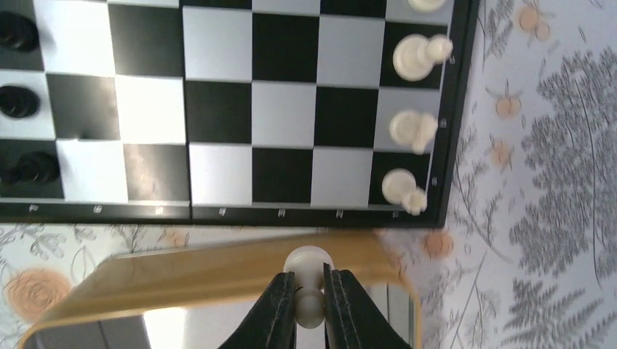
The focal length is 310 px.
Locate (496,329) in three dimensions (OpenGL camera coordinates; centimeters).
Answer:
(13.3, -10.9, -22.0)

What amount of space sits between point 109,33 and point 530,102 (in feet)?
0.741

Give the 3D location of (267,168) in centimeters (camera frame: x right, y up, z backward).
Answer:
(-2.2, 0.5, -16.4)

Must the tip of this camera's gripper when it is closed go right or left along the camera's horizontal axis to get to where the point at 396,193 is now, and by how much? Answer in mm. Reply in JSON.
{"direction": "right", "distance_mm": 44}

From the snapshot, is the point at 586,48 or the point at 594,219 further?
the point at 594,219

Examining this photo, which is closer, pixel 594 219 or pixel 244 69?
pixel 244 69

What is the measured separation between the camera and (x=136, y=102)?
15.1 cm

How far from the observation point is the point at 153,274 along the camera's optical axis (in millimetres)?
164

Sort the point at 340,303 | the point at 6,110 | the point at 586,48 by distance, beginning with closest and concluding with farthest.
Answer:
1. the point at 340,303
2. the point at 6,110
3. the point at 586,48

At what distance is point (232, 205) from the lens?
0.550 ft

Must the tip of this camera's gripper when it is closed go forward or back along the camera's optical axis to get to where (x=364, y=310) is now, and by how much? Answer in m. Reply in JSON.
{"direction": "back", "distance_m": 0.029}

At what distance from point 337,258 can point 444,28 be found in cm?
12.6

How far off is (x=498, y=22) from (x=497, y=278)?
0.524 feet

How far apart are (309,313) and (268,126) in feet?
0.320

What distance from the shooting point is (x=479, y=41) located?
0.171 metres

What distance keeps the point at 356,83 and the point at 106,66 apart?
12.0 centimetres

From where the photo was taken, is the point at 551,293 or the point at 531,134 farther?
the point at 551,293

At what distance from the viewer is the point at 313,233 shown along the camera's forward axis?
0.627ft

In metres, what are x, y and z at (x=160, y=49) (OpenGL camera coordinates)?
(-0.070, 0.060, -0.146)

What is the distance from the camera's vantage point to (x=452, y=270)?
206 millimetres

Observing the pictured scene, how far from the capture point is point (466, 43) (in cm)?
15.3

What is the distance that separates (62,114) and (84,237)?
75 millimetres

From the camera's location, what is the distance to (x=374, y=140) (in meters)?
0.164

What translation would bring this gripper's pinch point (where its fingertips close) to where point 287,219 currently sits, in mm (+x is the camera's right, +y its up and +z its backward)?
(-14, 10, -77)

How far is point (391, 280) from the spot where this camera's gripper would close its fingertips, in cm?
5.9

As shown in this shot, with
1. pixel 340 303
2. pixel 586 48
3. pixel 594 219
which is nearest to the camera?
pixel 340 303

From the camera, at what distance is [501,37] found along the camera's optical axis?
0.171m
